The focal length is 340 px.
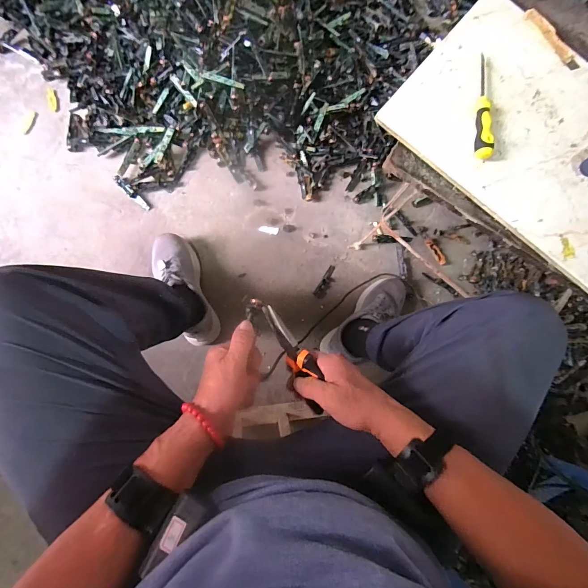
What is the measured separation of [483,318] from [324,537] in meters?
0.31

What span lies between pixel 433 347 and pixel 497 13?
1.571ft

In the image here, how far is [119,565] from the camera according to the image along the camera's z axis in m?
0.27

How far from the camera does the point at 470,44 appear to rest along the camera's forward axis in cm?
46.5

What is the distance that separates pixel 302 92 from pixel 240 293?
0.51 m

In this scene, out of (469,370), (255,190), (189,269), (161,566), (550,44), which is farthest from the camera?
(255,190)

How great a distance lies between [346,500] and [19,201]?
89.6cm

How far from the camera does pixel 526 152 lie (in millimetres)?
458

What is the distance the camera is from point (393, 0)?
0.94 m

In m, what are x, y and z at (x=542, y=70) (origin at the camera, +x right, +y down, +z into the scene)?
(0.345, -0.310, 0.471)

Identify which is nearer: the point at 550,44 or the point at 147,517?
the point at 147,517

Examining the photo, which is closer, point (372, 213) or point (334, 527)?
point (334, 527)

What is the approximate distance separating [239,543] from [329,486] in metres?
0.10

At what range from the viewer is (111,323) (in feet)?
1.31

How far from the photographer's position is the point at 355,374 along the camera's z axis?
0.38 metres

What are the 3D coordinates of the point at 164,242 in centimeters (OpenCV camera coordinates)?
(-28.6, -11.4, 74.7)

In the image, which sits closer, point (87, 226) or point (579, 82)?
point (579, 82)

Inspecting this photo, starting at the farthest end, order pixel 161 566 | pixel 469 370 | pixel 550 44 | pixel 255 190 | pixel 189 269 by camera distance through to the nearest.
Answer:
1. pixel 255 190
2. pixel 189 269
3. pixel 550 44
4. pixel 469 370
5. pixel 161 566

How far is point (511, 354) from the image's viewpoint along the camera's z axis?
15.08 inches

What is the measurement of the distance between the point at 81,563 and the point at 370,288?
0.71 m

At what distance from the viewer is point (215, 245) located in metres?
0.82

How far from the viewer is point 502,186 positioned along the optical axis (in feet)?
1.46

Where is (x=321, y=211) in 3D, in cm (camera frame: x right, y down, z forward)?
(7.0, -21.1, 87.3)
